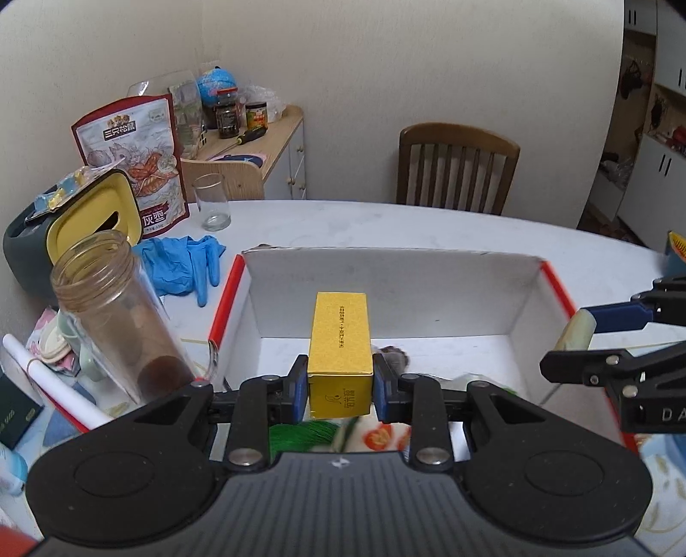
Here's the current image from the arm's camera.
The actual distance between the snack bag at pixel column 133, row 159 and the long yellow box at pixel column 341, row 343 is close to 0.45 m.
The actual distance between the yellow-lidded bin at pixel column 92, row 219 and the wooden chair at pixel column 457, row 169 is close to 1.13 m.
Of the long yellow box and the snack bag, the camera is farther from the snack bag.
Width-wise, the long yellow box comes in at 0.03 m.
